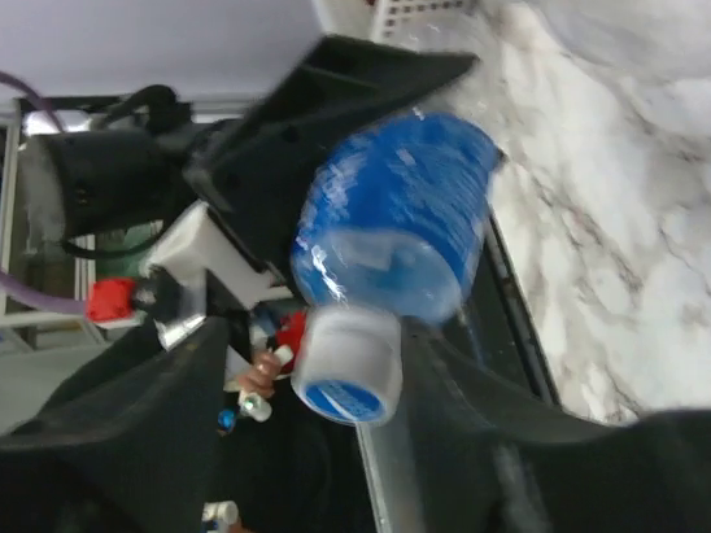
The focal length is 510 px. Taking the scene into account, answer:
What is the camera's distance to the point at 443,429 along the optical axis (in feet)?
0.312

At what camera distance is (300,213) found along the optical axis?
0.256 m

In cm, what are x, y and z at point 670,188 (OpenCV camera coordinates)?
(18.1, -4.5, 29.7)

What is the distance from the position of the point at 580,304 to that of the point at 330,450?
58.5 cm

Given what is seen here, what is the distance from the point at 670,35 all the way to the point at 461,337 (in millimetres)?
336

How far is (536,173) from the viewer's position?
40.6 centimetres

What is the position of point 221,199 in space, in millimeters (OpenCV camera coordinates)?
(-57, -28, 213)

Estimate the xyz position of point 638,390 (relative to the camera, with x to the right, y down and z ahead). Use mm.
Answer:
(183, 80, 334)

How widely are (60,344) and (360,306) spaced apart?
1979 mm

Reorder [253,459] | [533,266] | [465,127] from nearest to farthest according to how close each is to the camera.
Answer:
[465,127] < [533,266] < [253,459]

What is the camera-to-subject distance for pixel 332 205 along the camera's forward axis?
174 mm

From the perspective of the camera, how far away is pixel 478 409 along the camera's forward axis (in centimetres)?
8.0

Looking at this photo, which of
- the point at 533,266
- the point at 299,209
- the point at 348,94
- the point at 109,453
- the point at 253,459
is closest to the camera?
the point at 109,453

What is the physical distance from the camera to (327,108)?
0.216 m

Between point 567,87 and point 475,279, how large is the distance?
8.18 inches

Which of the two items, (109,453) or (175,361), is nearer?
(109,453)

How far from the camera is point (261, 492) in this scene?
30.85 inches

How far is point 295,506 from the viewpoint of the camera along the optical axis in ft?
2.635

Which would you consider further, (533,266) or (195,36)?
(195,36)

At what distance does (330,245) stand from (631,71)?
25.4 cm

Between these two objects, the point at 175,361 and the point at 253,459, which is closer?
the point at 175,361

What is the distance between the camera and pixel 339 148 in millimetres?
220

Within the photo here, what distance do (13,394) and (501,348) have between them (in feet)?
6.475
